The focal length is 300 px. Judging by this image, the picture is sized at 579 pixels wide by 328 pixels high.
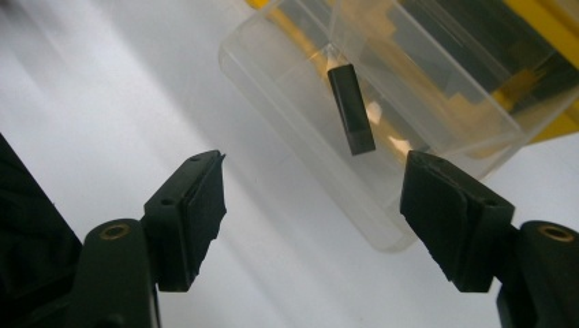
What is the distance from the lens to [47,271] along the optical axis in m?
0.367

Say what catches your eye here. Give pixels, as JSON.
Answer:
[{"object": "small black block", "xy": [351, 110]}]

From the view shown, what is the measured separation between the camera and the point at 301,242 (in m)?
0.307

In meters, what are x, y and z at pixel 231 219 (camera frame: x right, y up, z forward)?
(-0.060, -0.058, 0.311)

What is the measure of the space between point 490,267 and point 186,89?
12.83 inches

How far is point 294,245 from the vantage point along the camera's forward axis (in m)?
0.307

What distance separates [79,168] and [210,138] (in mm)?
145

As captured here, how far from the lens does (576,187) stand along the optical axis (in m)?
0.313

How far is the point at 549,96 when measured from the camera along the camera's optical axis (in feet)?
0.471

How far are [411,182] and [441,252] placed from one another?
0.077ft

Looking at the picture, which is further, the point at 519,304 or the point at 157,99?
the point at 157,99

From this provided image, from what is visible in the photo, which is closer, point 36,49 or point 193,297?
point 193,297

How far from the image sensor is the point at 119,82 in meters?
0.333

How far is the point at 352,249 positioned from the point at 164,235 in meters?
0.263

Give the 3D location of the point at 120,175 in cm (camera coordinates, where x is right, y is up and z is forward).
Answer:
(-18.1, -1.3, 31.8)

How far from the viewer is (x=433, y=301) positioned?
29.8 centimetres

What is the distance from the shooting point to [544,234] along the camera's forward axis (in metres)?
0.063

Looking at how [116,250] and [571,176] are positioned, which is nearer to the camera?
[116,250]
